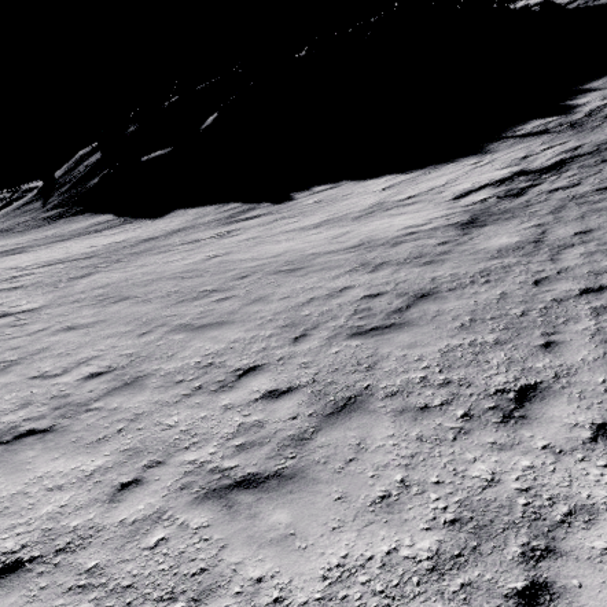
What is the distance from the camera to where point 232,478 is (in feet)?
15.3

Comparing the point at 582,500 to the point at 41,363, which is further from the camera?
the point at 41,363

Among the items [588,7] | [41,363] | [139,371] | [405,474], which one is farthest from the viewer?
[588,7]

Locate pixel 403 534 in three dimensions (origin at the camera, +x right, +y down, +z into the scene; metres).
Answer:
(0.85, 1.98, 3.55)

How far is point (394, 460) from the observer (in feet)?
14.8

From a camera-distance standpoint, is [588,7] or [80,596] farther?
[588,7]

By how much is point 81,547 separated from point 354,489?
2700 mm

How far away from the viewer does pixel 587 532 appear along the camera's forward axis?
328 cm

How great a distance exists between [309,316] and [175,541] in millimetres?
5848

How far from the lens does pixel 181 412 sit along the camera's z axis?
20.8ft

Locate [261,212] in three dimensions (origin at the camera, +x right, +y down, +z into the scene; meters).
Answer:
(-2.57, -5.55, 28.10)

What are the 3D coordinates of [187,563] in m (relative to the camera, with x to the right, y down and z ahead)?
(-1.01, 2.28, 3.65)

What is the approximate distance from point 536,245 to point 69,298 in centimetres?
1475

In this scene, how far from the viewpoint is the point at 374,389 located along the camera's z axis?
599cm

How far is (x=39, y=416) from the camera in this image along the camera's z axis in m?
7.09

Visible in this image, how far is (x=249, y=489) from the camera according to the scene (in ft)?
14.6

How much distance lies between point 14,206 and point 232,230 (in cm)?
7199

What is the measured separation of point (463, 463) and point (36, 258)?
3103 cm

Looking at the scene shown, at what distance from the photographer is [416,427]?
5014mm

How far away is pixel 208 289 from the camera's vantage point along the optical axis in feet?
42.9

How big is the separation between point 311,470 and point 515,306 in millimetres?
5119

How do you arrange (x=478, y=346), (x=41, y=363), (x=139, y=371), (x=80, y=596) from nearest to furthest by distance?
(x=80, y=596) < (x=478, y=346) < (x=139, y=371) < (x=41, y=363)

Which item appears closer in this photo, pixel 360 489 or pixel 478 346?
pixel 360 489
